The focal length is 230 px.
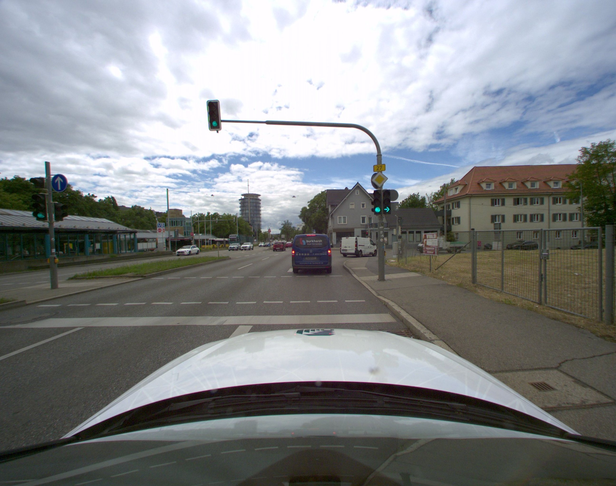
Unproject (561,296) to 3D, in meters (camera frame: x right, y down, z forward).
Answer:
(5.61, 1.23, 5.20)

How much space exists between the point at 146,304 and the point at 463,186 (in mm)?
49724

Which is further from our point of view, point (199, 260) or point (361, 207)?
point (361, 207)

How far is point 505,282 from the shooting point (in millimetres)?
6756

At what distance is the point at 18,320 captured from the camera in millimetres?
4655

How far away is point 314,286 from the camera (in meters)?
7.86

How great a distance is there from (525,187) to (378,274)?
48.3 m

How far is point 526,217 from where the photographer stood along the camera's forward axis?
39442mm

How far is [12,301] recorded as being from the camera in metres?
5.64

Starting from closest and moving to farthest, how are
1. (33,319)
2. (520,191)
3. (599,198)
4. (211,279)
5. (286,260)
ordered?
(33,319)
(211,279)
(286,260)
(599,198)
(520,191)

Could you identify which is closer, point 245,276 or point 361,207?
point 245,276

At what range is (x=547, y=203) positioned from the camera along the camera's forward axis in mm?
39508

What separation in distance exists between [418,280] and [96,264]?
27066mm

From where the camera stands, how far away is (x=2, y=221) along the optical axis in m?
16.4

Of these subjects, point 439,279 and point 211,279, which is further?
point 211,279

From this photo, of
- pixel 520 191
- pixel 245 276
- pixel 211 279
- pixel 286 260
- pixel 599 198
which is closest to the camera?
pixel 211 279

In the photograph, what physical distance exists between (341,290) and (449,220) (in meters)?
46.8

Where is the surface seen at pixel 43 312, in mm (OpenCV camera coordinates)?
(-6086, 1579, 5226)

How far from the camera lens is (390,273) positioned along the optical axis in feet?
32.1

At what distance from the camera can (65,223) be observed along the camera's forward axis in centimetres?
2135

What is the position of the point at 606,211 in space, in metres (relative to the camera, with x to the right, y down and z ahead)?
(30.50, -3.13, 23.92)

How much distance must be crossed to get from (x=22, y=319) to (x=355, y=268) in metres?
10.6

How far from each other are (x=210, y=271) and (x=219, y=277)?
84.2 inches
